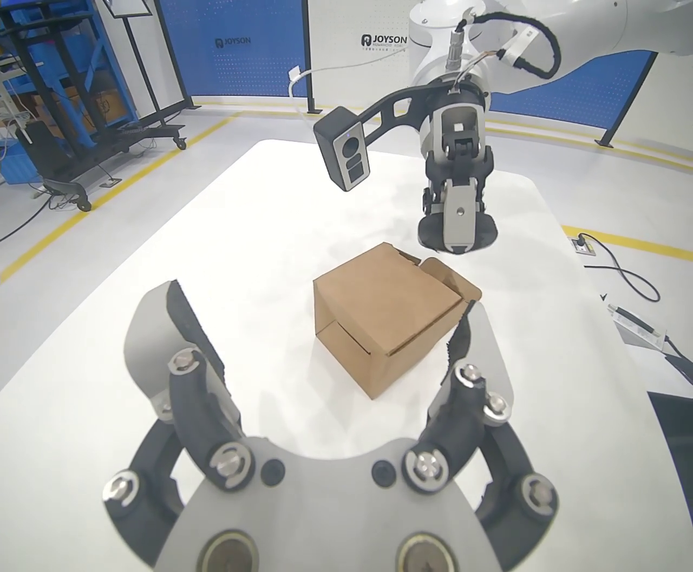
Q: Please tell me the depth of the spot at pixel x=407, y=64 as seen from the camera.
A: approximately 2.296m
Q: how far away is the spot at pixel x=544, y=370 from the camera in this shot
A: approximately 0.241m
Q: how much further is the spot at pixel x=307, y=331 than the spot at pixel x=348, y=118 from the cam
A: approximately 0.049m
